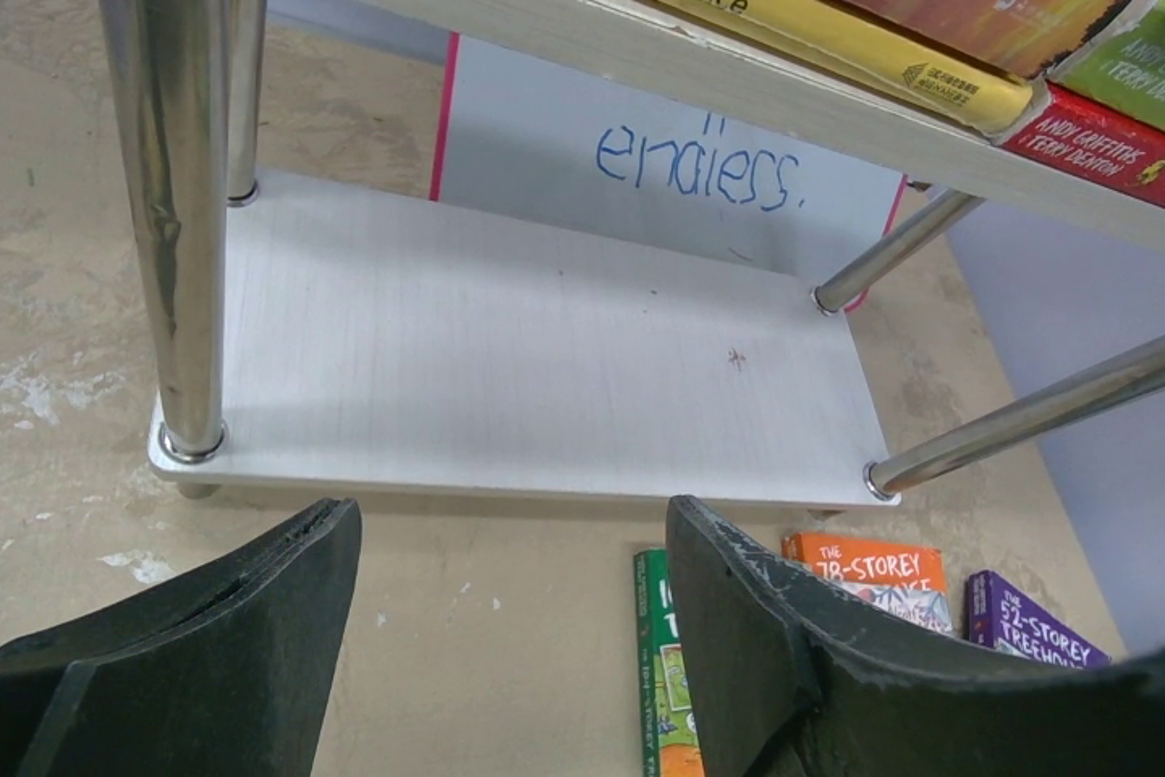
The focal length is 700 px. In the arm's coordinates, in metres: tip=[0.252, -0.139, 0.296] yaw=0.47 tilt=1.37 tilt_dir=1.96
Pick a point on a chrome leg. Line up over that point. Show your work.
Chrome leg: at (162, 33)
Where the gripper would land: (329, 685)
Offset right in the picture ≈ -0.088 m
Offset up in the picture ≈ 0.084 m
Picture right, in the arm's axes = (cos(yaw), sin(yaw)) = (cos(0.47), sin(0.47)) = (0.892, 0.453)
Picture up, in the arm's axes = (-sin(yaw), cos(yaw)) = (-0.453, 0.892)
Move = offset right · picture right + offset up · picture up = -0.088 · (0.892, 0.453) + 0.084 · (-0.453, 0.892) = (-0.117, 0.035) m
Goal = tip + move = (0.252, -0.139) + (-0.117, 0.035) = (0.135, -0.104) m
Distance to move = √((-0.117)² + 0.035²) = 0.122 m
Lined up already (within 0.02 m)? 0.122 ≥ 0.02, so no
